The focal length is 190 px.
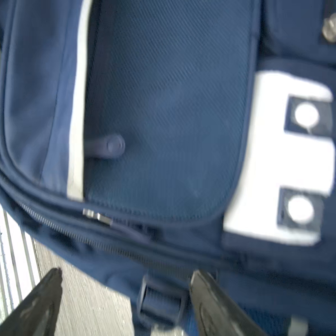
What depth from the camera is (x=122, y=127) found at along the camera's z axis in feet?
0.381

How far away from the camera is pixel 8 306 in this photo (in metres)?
0.252

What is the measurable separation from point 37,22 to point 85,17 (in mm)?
33

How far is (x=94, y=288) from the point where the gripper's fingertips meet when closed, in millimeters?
191

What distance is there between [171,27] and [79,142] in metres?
0.096

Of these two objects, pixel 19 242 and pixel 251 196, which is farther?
pixel 19 242

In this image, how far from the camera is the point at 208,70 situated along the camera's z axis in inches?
5.06

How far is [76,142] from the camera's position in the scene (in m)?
0.100

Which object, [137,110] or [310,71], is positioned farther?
[310,71]

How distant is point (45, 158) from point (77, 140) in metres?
0.025

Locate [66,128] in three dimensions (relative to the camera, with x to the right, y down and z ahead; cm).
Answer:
(-6.0, -2.2, 10.2)

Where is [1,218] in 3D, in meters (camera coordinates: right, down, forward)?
(-0.294, 0.085, 0.283)

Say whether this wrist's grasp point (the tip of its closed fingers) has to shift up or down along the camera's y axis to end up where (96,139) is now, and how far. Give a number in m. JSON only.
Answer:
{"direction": "up", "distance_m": 0.067}

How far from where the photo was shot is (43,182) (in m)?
0.102

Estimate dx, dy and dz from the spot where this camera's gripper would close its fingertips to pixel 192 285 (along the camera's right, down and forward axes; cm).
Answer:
(3.1, 0.6, 0.9)

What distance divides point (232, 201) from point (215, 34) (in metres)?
0.113

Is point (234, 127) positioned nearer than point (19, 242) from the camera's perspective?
Yes

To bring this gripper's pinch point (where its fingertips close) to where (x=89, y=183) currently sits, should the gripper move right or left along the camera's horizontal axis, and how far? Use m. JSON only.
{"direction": "left", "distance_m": 0.027}

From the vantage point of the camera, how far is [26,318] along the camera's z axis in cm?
5.5

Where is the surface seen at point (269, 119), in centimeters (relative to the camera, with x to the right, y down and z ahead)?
(6.3, -2.9, 13.6)

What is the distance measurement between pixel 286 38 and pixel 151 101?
0.093 metres

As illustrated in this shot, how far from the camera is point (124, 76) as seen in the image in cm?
11.9

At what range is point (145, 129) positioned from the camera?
11.8 cm

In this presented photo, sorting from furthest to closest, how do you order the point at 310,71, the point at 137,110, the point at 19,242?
1. the point at 19,242
2. the point at 310,71
3. the point at 137,110

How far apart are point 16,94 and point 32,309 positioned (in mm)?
108

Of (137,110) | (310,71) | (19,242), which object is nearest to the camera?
(137,110)

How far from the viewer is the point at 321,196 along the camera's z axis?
133mm
